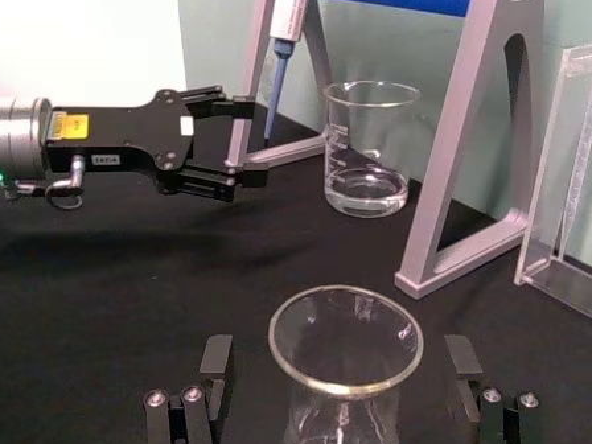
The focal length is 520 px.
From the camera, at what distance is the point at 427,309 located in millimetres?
390

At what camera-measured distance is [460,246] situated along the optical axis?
43.7 cm

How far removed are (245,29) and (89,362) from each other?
620 mm

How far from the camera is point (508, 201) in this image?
1.621 ft

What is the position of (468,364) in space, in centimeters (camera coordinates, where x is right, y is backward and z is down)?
(4.9, -14.9, 4.0)

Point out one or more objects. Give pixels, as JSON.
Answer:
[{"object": "flask", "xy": [337, 435]}]

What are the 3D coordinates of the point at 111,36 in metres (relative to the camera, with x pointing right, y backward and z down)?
(-0.353, -0.983, -0.356)

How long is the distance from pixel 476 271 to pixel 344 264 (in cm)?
11.0

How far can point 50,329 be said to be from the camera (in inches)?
14.76

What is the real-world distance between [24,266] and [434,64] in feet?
1.398

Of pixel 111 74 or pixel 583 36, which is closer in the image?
pixel 583 36

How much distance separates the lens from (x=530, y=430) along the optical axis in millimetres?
130

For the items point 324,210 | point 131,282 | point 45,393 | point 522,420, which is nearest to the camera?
point 522,420

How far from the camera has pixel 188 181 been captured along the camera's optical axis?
0.353m

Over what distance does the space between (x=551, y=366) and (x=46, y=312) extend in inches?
13.96

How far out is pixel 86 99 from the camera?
40.04 inches

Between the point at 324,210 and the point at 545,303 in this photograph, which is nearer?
the point at 545,303

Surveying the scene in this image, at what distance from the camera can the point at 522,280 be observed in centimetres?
41.4
